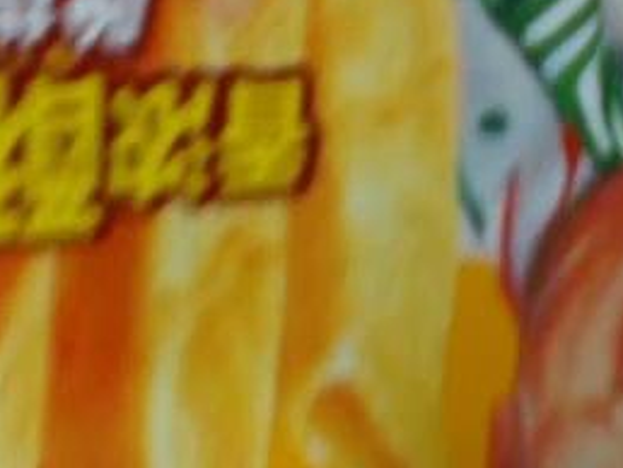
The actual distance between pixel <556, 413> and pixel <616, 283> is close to 1.4 cm.
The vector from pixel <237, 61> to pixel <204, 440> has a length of 3.6 cm.
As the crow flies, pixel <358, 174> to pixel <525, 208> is 1.7 cm.
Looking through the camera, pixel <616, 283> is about 14.4 cm away.
